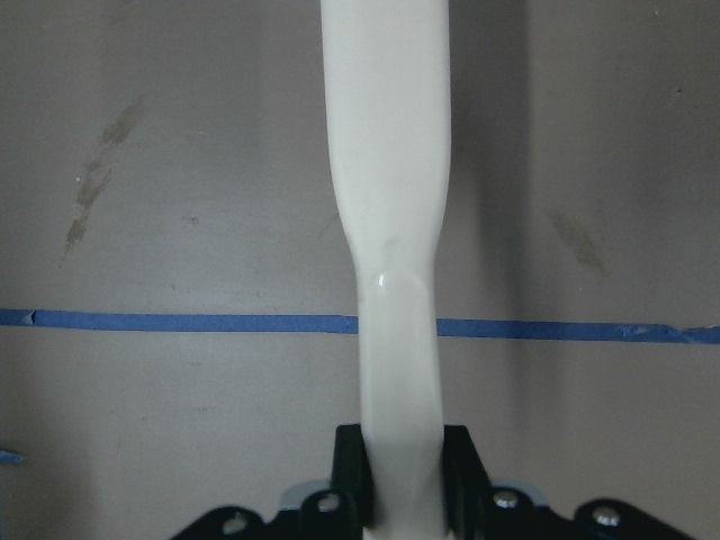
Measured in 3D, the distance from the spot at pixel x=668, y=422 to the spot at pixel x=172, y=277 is 29 centimeters.
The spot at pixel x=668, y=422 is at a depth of 29 centimeters.
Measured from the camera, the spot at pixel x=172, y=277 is 30 centimeters away.
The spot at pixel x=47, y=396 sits 31 centimeters from the camera.
